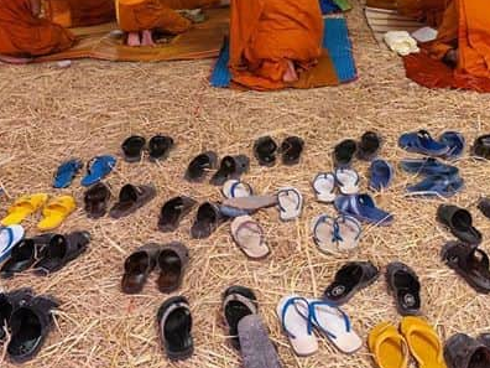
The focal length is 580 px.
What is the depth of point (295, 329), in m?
2.57
